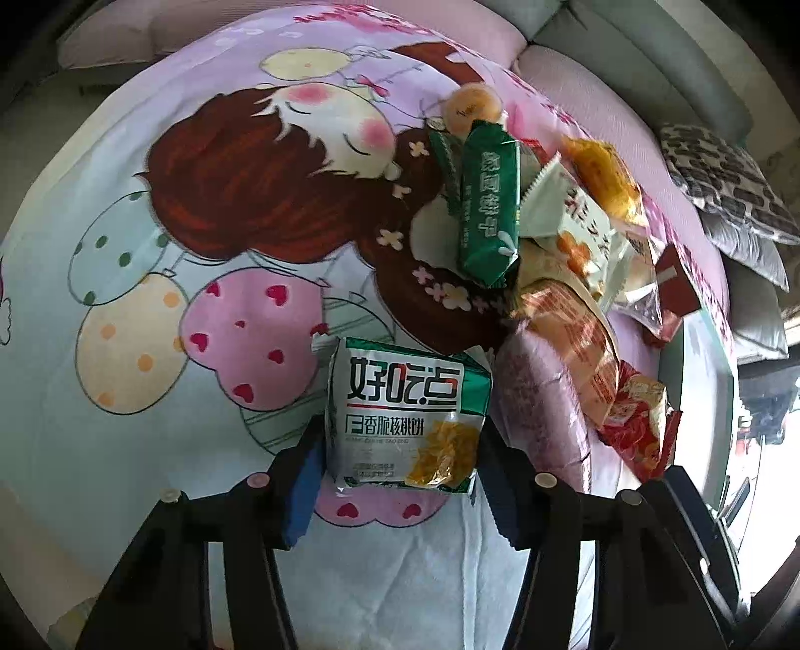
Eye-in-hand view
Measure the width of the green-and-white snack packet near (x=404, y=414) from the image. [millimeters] Approximately 56 millimeters
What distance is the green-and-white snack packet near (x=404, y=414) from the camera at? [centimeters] Approximately 10.4 centimeters
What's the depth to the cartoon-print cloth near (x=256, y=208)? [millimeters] Approximately 124 millimeters
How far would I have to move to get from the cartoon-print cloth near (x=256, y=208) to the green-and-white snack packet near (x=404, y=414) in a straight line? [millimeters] Approximately 113 millimeters
